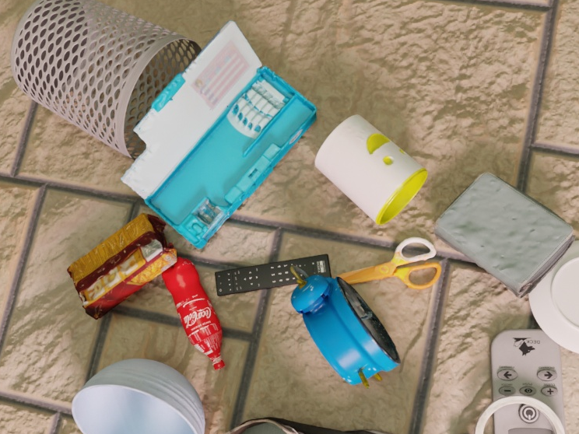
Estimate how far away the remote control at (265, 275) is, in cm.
86.1
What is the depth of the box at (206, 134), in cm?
86.7
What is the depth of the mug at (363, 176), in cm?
83.0
